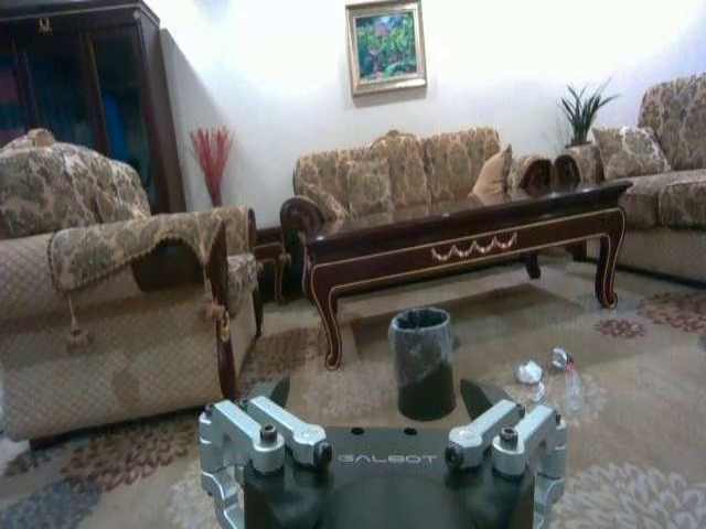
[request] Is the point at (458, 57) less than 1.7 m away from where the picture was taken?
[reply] no
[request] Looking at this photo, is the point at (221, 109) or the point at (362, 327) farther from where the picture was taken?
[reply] I'd go with the point at (221, 109).
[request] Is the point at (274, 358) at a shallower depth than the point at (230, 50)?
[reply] yes
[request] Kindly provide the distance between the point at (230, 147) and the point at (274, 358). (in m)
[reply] Close to 2.15 m.
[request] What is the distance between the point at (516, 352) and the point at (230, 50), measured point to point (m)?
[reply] ~3.27 m
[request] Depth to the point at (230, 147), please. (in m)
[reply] It's about 3.52 m away.
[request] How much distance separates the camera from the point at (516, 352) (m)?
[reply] 1.63 m from the camera.
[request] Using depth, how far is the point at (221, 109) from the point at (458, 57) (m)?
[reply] About 2.43 m.
